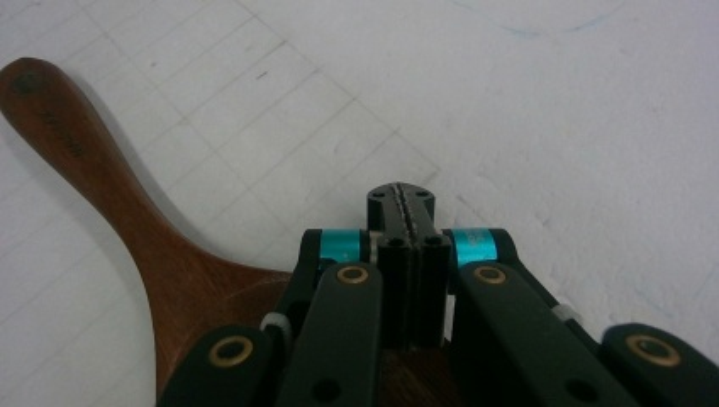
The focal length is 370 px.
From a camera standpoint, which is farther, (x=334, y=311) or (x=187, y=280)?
(x=187, y=280)

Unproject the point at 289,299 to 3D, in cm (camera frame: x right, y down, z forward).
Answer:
(-1.3, 1.8, 7.0)

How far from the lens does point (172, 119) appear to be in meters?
0.130

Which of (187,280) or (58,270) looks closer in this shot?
(187,280)

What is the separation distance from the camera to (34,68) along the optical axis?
0.385ft

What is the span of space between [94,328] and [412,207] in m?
0.098

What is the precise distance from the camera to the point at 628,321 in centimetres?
9.8

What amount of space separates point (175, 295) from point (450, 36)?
0.408 ft

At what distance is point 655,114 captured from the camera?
119 mm

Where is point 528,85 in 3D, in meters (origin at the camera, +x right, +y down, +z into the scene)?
(0.058, -0.040, 0.126)

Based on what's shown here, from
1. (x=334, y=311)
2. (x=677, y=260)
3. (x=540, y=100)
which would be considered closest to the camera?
(x=334, y=311)

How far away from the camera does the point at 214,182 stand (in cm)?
12.0

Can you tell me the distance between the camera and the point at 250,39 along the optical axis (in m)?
0.141

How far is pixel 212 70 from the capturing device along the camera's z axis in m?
0.137

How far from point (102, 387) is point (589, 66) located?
181 millimetres

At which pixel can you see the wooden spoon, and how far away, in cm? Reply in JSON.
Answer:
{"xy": [94, 160], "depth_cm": 10.3}

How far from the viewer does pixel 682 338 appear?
0.313 feet
